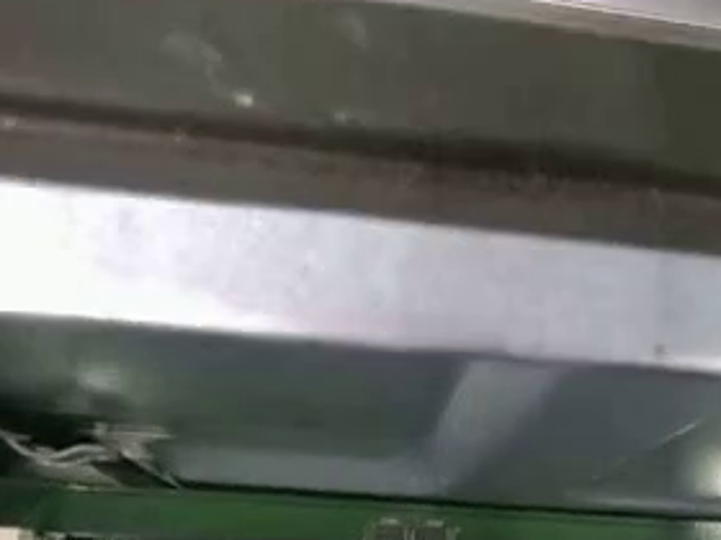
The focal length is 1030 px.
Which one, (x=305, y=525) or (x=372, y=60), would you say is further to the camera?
(x=305, y=525)

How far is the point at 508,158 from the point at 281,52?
0.01 m

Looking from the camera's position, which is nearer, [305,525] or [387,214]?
[387,214]

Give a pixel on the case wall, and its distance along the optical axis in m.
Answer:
[482,268], 0.053 m

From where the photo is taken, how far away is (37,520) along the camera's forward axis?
19.3 cm

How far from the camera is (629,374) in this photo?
54 mm

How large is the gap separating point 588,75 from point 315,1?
15 mm

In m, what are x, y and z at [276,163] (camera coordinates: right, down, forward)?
(-0.004, -0.005, 0.054)

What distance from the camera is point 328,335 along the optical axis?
5.2 centimetres

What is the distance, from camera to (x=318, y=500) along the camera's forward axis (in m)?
0.19

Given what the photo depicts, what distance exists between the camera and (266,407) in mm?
139

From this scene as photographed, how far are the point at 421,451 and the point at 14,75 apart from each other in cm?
11.1

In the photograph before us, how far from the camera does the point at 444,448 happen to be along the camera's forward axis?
5.98 inches

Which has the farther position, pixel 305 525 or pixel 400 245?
pixel 305 525

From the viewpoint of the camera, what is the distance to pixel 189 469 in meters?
0.19

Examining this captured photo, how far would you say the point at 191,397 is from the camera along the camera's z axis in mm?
139

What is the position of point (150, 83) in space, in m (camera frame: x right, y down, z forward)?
(-0.010, -0.009, 0.054)
